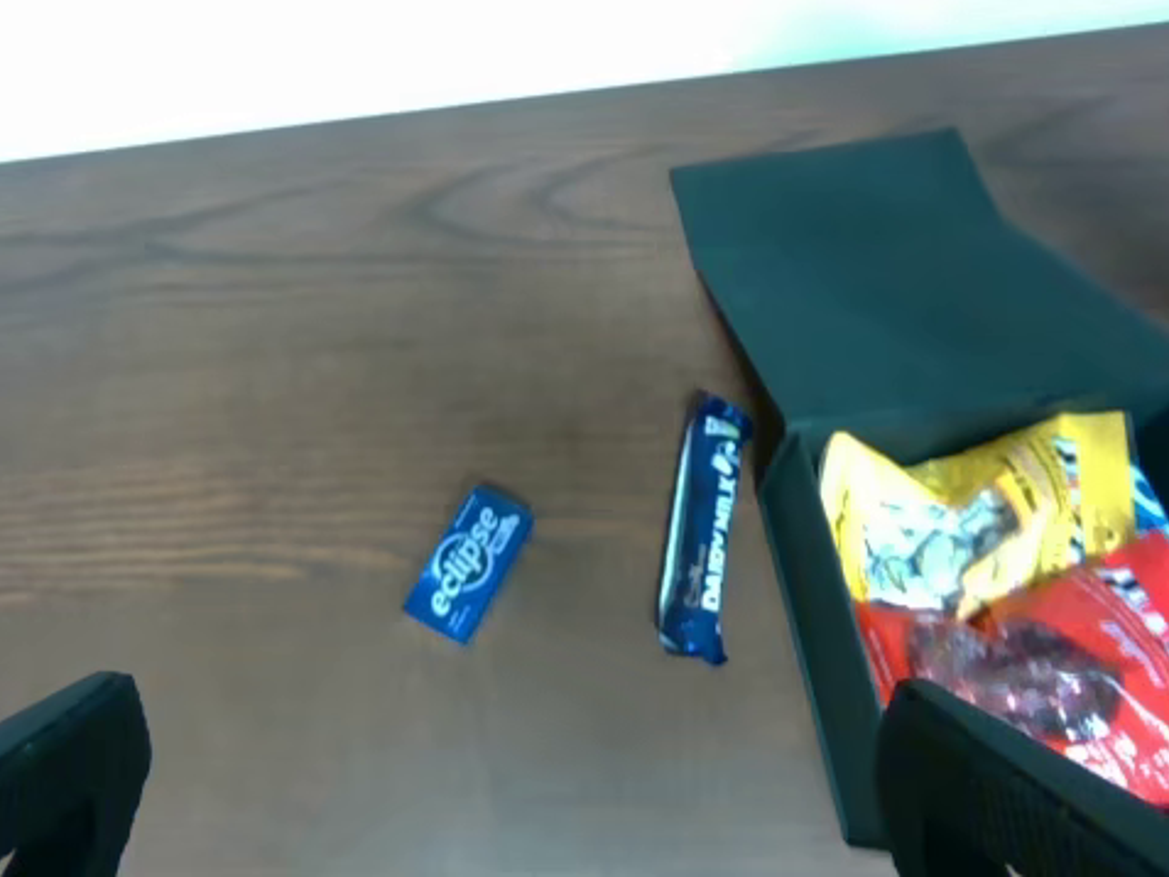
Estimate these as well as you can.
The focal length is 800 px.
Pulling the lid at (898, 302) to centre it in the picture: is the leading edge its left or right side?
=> left
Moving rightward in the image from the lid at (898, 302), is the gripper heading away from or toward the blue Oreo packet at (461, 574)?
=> away from
